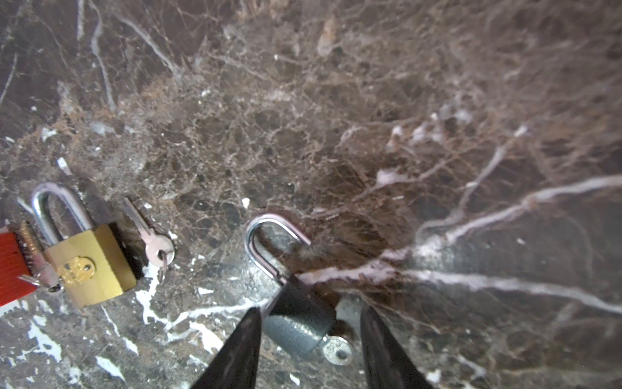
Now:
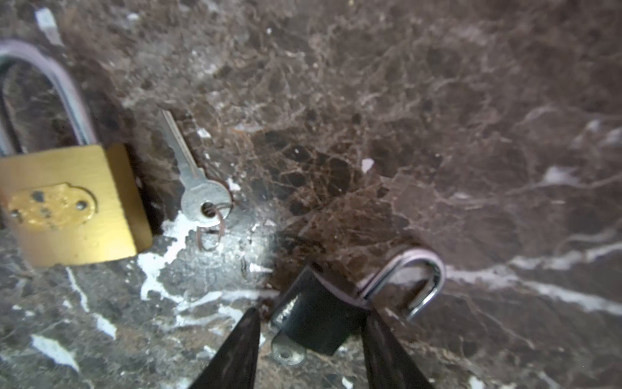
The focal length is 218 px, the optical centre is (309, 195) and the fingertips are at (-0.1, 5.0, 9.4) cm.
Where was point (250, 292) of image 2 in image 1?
[204, 309]
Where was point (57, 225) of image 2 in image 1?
[78, 281]
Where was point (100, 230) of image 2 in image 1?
[101, 281]
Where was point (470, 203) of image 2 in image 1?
[328, 214]
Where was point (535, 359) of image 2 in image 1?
[446, 343]
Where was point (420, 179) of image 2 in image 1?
[285, 204]
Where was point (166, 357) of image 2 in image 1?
[169, 366]
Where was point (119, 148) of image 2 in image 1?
[104, 227]
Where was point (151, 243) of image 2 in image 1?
[136, 284]
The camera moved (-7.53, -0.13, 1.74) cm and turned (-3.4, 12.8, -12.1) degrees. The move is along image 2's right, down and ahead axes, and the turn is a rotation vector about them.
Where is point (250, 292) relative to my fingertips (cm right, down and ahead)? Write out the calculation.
Same point in image 1: (204, 309)
Lens distortion: small
With the camera's turn undone = (204, 309) rotated by (3.4, -12.8, 12.1) degrees = (115, 277)
Disparity in x = 115 - 250 = -135 px
Pixels from centre = 115 - 309 = -194 px
Depth = (focal length * move right - pixels from centre * move ahead) / disparity = (218 * (-7.53) - (-194) * 1.74) / (-135) = (-1641.54 - (-337.56)) / (-135) = -1303.98 / (-135) = 9.7 cm
Right of the camera ~ -2.6 cm
Down from the camera ~ 4.0 cm
From the fingertips = (right, down, depth) - fingertips = (-2.6, 4.0, 9.7) - (-0.1, 5.0, 9.4) = (-2.5, -1.0, 0.3) cm
Is that point where the fingertips would close? maybe
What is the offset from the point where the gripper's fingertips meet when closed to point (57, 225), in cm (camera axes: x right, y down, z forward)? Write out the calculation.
Same point in image 1: (78, 281)
Lens distortion: small
With the camera's turn undone = (78, 281) rotated by (3.4, -12.8, 12.1) degrees = (-72, 221)
Disparity in x = -72 - 57 = -129 px
Pixels from centre = -72 - 309 = -381 px
Depth = (focal length * move right - pixels from centre * move ahead) / disparity = (218 * (-7.53) - (-381) * 1.74) / (-129) = (-1641.54 - (-662.94)) / (-129) = -978.6 / (-129) = 7.6 cm
Right of the camera = (x - centre x) * depth / focal length = (57 - 309) * 7.6 / 218 = -8.8 cm
Down from the camera = (y - centre y) * depth / focal length = (225 - 195) * 7.6 / 218 = 1.0 cm
From the fingertips = (right, down, depth) - fingertips = (-8.8, 1.0, 7.6) - (-0.1, 5.0, 9.4) = (-8.7, -4.0, -1.8) cm
Is that point where the fingertips would close? no
